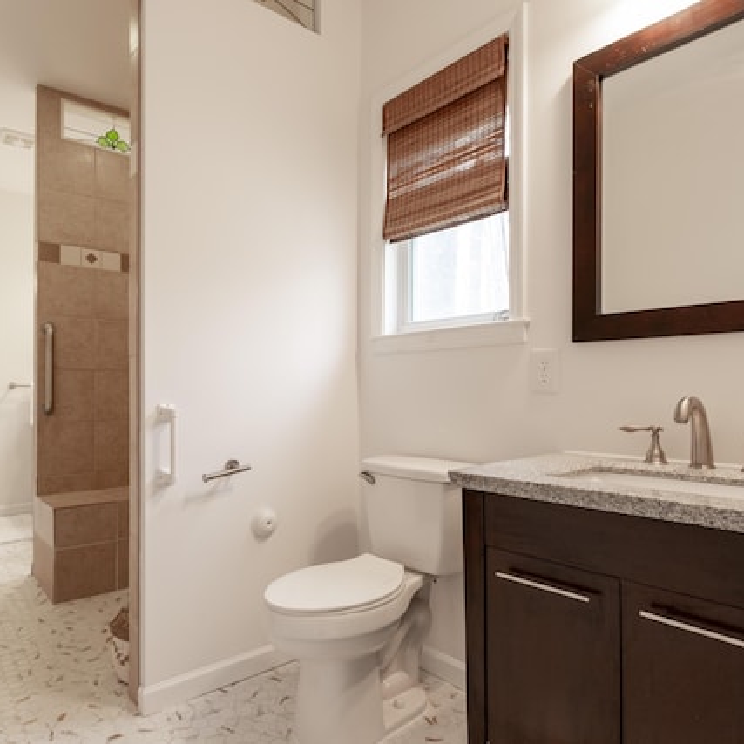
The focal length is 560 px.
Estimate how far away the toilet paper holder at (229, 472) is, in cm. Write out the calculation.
Endpoints: (202, 479), (251, 465)
Physical size ≈ 18.4 cm
Size in the image = sqrt((251 - 202)^2 + (479 - 465)^2) = 51 px
Depth = focal length * physical size / size in the image = 560 * 18.4 / 51 = 202.0 cm
